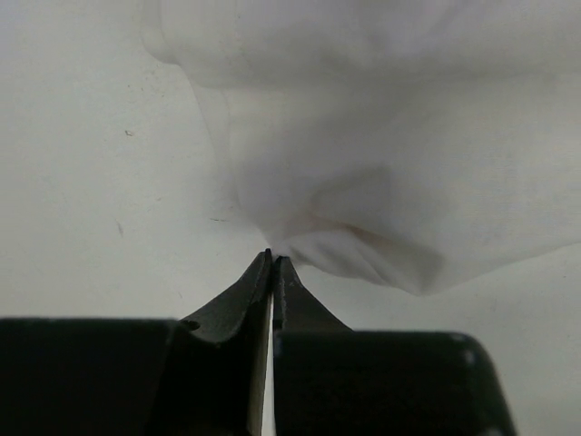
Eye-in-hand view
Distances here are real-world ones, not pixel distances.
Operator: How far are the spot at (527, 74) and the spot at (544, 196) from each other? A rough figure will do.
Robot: 2 inches.
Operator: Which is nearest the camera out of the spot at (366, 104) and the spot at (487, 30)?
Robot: The spot at (487, 30).
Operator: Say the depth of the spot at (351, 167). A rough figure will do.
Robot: 6 inches.
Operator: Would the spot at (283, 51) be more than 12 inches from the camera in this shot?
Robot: Nope.
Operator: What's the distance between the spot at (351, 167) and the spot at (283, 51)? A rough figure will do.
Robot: 2 inches.
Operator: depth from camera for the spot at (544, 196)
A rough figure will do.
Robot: 6 inches.
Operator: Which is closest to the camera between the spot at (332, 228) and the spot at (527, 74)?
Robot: The spot at (527, 74).
